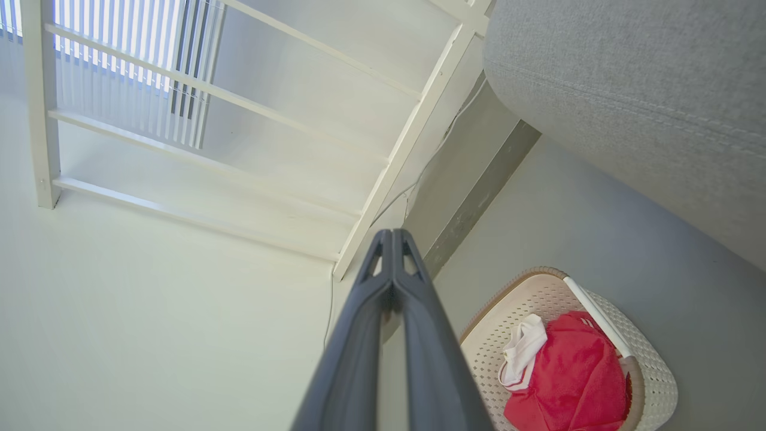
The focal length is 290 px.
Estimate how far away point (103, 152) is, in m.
0.82
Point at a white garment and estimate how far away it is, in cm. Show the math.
Position in the image: (522, 348)
Edge pixels: (507, 388), (536, 315)
Span in the image = √((536 − 507)² + (388 − 315)²) = 79 px
Actual span ≈ 12.1 cm
Depth = focal length × actual span ÷ span in the image = 290 × 12.1 ÷ 79 = 44.4 cm
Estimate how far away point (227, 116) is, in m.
0.90
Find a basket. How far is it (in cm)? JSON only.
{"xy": [543, 292], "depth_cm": 43.4}
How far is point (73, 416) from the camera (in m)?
0.68
